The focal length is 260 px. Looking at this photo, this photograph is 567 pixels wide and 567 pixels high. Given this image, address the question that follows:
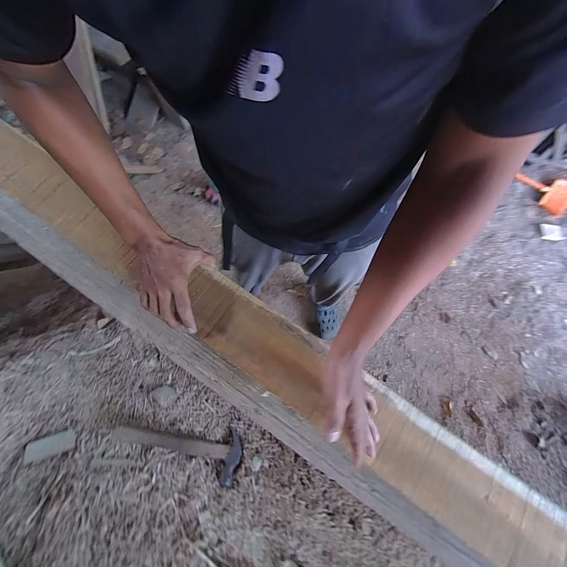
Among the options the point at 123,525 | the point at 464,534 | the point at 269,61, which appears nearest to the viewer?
the point at 269,61

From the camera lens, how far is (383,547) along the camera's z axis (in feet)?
1.572

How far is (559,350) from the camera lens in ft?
4.198

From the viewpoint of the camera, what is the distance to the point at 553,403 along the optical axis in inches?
45.73

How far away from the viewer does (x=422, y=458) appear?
0.409 meters

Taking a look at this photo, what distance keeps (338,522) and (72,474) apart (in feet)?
1.713

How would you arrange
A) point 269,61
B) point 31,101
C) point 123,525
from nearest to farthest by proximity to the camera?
point 269,61 < point 31,101 < point 123,525

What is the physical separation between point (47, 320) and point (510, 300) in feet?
6.470

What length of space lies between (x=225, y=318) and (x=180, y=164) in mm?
1510

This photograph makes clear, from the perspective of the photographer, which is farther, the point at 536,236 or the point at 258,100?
the point at 536,236

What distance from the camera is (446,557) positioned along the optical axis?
1.408 feet

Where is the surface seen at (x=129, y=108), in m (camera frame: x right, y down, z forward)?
(-0.944, -1.076, 1.606)

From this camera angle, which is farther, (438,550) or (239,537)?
(239,537)

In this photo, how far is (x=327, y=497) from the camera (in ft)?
1.696

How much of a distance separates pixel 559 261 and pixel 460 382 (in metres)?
0.974

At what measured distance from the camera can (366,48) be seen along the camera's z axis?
0.143 meters

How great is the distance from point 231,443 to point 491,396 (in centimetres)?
122.8

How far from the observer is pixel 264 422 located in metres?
0.473

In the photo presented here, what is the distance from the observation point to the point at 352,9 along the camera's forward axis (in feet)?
0.423

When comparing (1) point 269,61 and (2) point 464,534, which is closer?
(1) point 269,61

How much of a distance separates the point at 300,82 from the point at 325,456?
52.2 centimetres

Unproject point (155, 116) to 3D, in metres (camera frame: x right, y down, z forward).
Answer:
(-0.812, -1.056, 1.655)

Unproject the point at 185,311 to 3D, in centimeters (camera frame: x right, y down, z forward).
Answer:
(-16.2, 4.6, 43.2)
